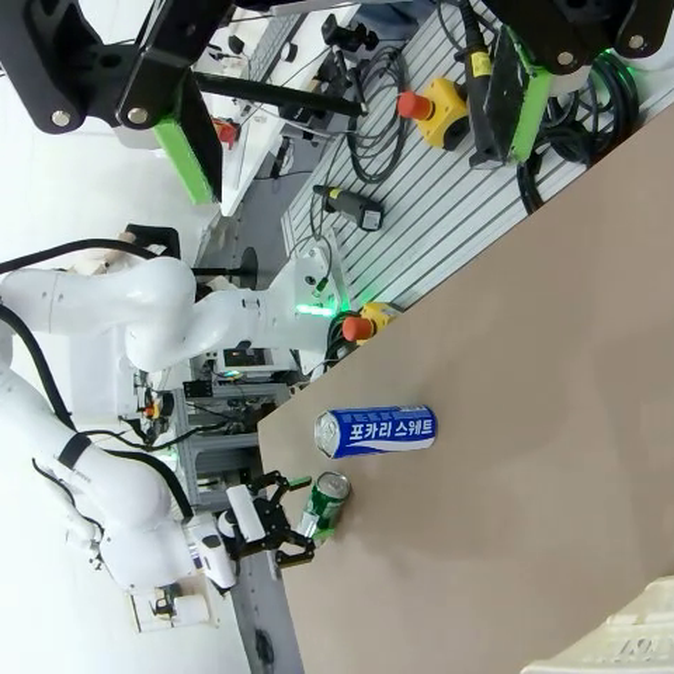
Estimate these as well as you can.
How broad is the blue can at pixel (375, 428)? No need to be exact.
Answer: 5 centimeters
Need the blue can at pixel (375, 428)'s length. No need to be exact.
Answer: 14 centimeters
